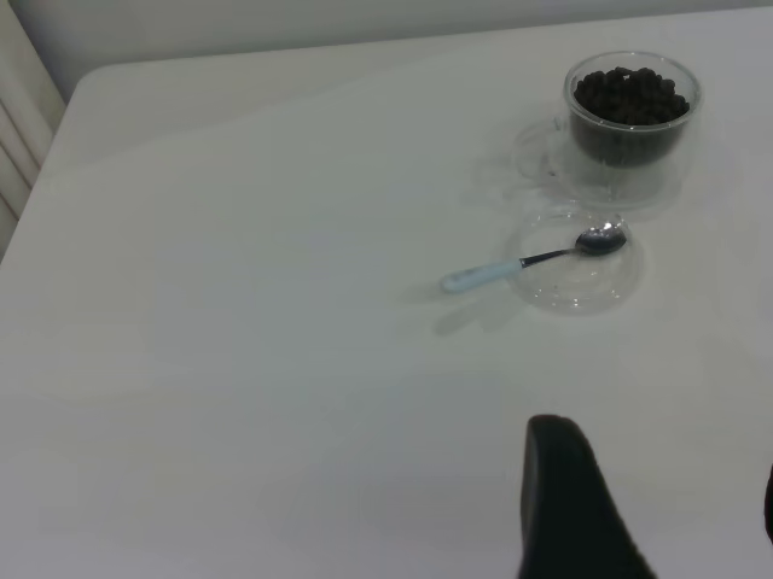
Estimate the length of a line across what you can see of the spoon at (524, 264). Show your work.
Real size ≈ 13.2 cm
Endpoints: (445, 291), (624, 232)
Size in pixels = √((624 - 445)² + (291 - 232)²) = 188 px
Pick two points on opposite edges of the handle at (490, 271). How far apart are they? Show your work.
Real size ≈ 5.7 cm
Endpoints: (443, 287), (521, 261)
Size in pixels = √((521 - 443)² + (287 - 261)²) = 82 px
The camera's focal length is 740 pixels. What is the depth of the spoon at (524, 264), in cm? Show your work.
Depth = focal length × real size / size in pixels = 740 × 13.2 / 188 = 52.0 cm
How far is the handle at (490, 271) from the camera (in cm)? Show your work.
Depth = focal length × real size / size in pixels = 740 × 5.7 / 82 = 51.4 cm
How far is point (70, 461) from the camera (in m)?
0.429
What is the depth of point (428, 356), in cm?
45.5
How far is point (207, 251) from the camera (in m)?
0.526
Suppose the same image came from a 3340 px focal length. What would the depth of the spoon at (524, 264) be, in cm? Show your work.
Depth = focal length × real size / size in pixels = 3340 × 13.2 / 188 = 234.5 cm
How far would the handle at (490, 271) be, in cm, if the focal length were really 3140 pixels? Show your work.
Depth = focal length × real size / size in pixels = 3140 × 5.7 / 82 = 218.3 cm
